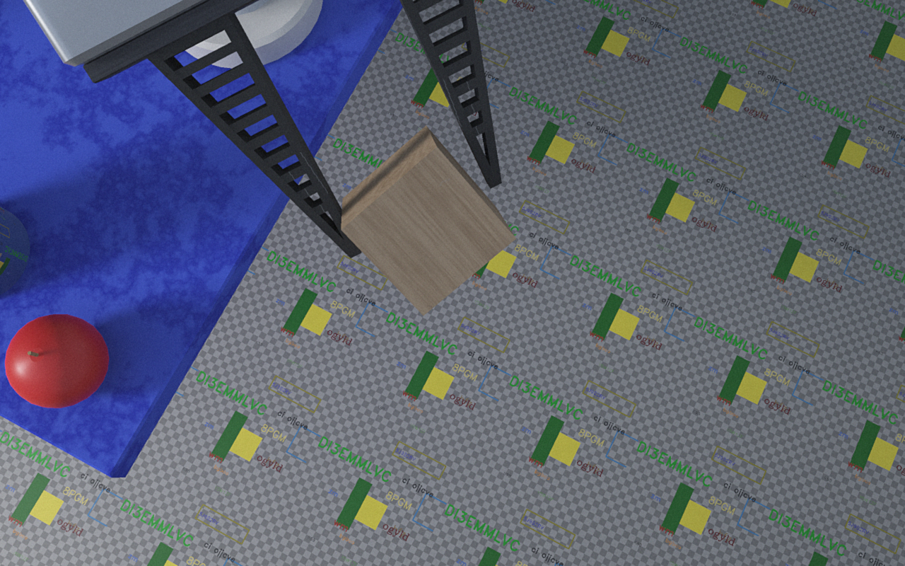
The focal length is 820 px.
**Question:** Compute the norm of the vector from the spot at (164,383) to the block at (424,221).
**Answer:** ~1.4 feet

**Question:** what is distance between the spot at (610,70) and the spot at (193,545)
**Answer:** ~3.3 feet

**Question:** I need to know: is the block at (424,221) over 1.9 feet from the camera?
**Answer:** No

